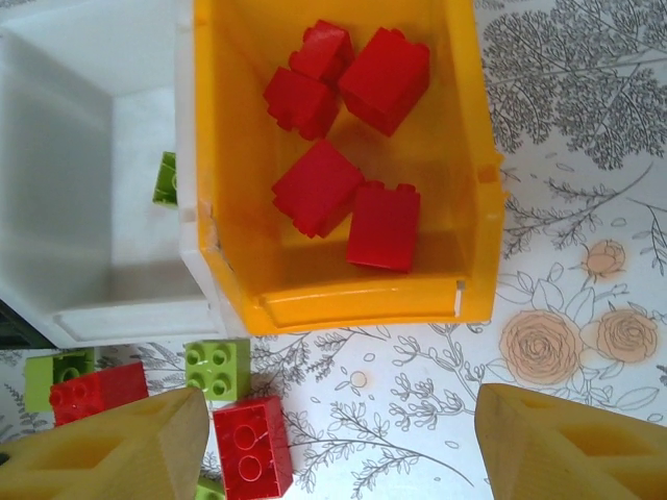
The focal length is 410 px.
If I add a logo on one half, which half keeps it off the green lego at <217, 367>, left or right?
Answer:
right
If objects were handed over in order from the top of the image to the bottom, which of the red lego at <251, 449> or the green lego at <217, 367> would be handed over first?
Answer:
the green lego
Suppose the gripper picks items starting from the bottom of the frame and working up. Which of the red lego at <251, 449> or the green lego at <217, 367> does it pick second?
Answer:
the green lego
